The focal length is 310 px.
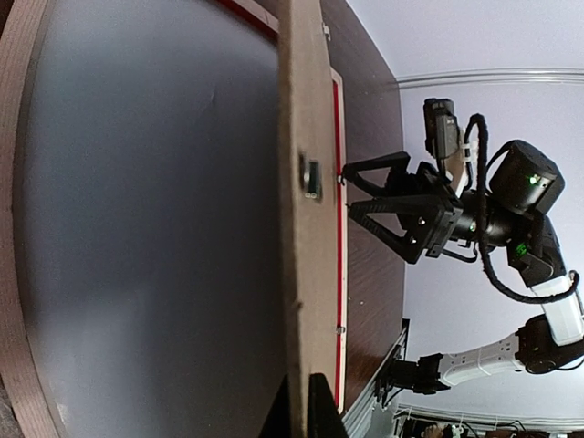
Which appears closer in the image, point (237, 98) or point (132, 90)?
point (132, 90)

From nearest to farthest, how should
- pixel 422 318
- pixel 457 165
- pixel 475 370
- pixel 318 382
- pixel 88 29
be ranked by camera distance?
pixel 318 382, pixel 88 29, pixel 457 165, pixel 475 370, pixel 422 318

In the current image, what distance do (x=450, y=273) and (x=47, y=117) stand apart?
88.2 cm

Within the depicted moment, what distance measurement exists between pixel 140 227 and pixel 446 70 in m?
0.895

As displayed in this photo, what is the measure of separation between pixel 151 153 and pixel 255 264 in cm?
11.9

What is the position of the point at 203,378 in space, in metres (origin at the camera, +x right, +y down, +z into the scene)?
(-0.066, 0.103, 0.186)

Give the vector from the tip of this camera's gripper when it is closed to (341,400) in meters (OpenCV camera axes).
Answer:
(0.057, 0.187, 0.288)

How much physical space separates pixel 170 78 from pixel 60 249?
117 mm

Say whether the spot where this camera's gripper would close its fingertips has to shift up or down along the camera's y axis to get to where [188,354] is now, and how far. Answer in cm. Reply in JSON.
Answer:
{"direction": "down", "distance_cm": 2.8}

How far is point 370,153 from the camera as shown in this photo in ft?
1.666

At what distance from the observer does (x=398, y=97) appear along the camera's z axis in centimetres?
75.7

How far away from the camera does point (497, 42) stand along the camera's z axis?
544 mm

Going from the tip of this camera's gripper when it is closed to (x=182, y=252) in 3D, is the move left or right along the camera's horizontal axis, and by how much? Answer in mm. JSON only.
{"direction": "left", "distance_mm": 72}

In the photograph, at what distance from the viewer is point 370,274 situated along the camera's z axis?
1.662 feet

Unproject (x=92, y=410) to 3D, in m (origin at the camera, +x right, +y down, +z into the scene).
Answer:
(-0.107, 0.094, 0.115)

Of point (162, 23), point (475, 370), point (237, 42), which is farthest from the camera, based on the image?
point (475, 370)

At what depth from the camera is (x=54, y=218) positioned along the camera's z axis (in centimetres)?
10.8

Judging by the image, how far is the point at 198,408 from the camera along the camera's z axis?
0.180 meters

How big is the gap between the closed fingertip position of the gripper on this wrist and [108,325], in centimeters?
10.6

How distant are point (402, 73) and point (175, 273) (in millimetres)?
863

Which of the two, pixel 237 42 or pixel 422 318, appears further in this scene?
pixel 422 318

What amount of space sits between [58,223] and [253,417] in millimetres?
217

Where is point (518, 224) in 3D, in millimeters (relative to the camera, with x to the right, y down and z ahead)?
(248, -4, 287)

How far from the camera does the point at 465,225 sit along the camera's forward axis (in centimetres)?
28.0

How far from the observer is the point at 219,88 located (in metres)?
0.199

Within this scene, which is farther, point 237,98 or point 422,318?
point 422,318

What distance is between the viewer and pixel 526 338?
41.9 centimetres
